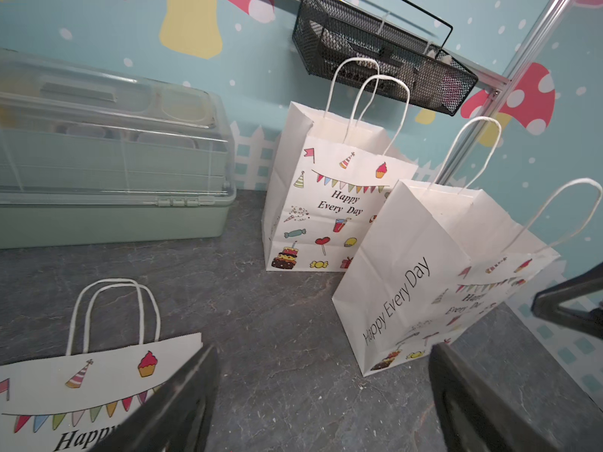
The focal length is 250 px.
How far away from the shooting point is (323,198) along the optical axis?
42.1 cm

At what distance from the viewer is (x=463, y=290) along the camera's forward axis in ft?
1.012

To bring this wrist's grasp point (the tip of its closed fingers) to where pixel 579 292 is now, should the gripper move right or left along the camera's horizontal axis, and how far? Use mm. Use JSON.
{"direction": "right", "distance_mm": 176}

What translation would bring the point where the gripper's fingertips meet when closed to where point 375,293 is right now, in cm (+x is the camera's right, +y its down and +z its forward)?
(10.9, 4.9, 28.8)

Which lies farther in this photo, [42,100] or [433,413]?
[433,413]

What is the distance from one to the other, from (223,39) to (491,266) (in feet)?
1.895

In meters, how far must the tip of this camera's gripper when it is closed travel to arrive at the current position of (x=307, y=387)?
0.332

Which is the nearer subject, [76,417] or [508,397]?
[76,417]

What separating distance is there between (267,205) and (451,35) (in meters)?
0.604

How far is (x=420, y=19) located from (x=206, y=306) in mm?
711

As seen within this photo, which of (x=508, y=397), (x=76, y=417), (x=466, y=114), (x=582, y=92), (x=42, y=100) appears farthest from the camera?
(x=466, y=114)

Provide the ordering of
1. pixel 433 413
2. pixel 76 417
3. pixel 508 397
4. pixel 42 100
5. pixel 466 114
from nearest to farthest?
pixel 76 417
pixel 42 100
pixel 433 413
pixel 508 397
pixel 466 114

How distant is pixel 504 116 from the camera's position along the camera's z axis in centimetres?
71.6

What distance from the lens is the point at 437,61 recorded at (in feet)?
1.433

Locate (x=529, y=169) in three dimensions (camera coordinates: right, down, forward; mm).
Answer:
(641, -149, 656)

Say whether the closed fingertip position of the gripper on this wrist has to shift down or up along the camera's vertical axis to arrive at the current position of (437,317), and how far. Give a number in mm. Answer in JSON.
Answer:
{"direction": "down", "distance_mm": 70}

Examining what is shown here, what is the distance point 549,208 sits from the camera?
61.6 cm

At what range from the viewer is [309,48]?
41.1 cm

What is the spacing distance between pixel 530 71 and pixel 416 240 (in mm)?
749

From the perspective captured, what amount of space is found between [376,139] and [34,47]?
60.1 cm

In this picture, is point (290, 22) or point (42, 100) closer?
point (42, 100)

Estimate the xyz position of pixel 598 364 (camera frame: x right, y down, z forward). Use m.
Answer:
(0.686, 0.299, 0.537)

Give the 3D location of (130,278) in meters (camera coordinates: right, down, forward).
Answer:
(-0.271, 0.078, 0.427)

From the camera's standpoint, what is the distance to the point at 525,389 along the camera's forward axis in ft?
1.548

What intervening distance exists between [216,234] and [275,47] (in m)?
0.381

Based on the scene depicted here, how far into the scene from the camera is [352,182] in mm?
408

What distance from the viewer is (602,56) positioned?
1.716ft
